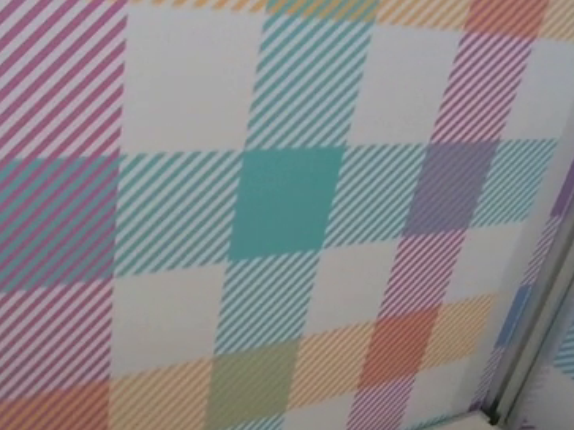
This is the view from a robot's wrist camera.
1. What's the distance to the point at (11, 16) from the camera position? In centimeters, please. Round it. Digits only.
32
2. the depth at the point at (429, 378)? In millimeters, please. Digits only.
696
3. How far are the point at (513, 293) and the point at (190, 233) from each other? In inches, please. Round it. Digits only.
17
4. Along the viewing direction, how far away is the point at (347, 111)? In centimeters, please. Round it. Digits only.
47
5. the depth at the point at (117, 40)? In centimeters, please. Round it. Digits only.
35
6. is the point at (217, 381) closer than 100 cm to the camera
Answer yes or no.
Yes.
